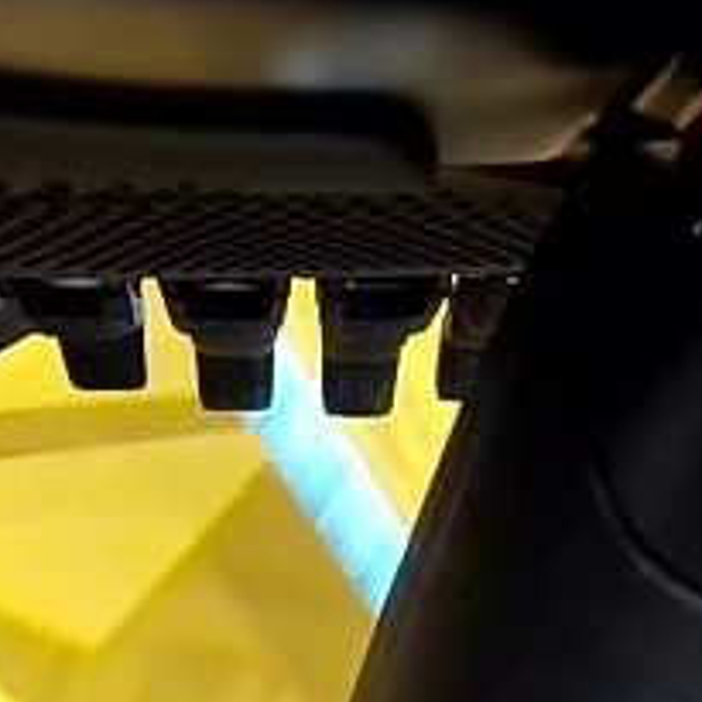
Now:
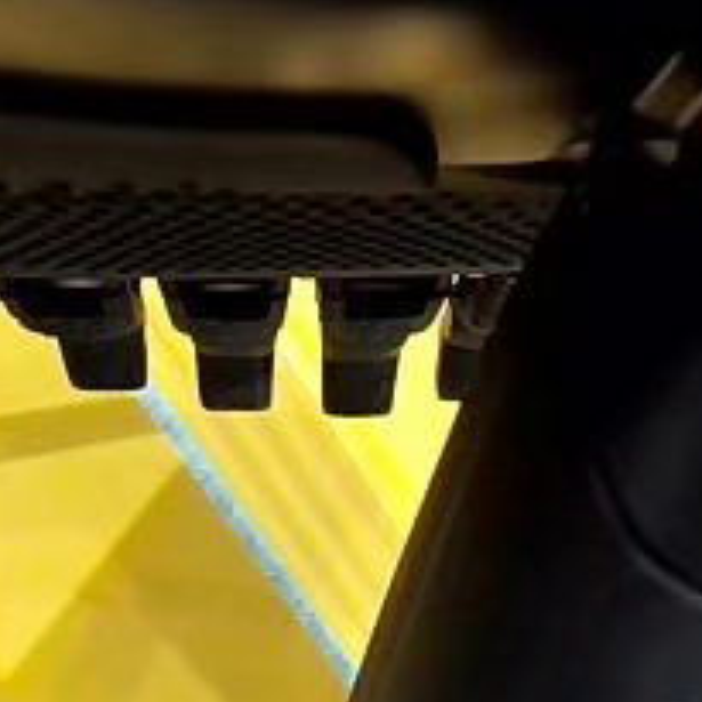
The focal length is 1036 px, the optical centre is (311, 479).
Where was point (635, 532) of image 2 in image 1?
on the gripper
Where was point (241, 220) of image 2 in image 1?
on the gripper
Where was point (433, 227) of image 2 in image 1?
on the gripper
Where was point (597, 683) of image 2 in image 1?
on the gripper
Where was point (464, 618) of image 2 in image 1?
on the gripper
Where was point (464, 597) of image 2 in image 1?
on the gripper
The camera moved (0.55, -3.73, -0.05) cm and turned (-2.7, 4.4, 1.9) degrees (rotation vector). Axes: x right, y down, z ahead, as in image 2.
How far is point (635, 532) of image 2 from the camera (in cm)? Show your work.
In image 1: it moves with the camera, so can't triangulate
Depth by eye ≈ 5.3 cm
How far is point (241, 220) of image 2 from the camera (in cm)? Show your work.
In image 1: it moves with the camera, so can't triangulate
Depth by eye ≈ 7.1 cm
